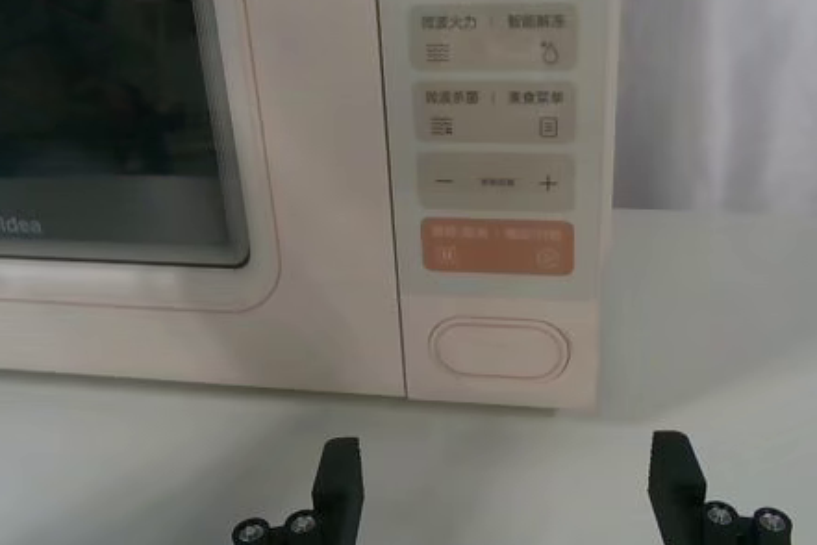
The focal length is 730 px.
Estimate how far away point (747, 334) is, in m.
0.384
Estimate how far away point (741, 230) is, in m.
0.506
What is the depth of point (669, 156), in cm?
61.1
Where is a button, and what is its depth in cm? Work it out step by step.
Location: (499, 349)
Edge pixels: (428, 344), (569, 351)
Apparent size = sqrt((569 - 428)^2 + (351 - 344)^2) = 141 px
Physical size: about 5.8 cm
Distance = focal length * physical size / apparent size = 730 * 5.8 / 141 = 30.0 cm
